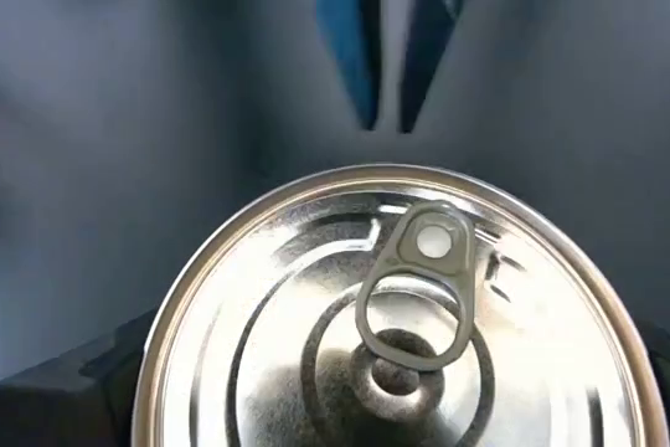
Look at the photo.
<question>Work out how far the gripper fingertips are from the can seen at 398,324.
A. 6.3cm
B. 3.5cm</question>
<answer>B</answer>
